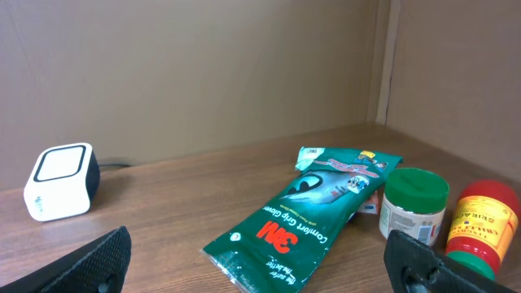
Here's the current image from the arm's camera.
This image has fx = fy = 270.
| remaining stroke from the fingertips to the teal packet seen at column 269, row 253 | 16.6 centimeters |
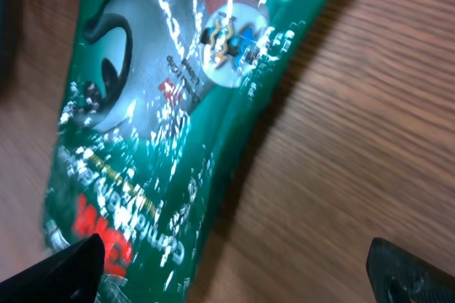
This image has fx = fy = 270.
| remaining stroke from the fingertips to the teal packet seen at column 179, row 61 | 5.4 centimeters |
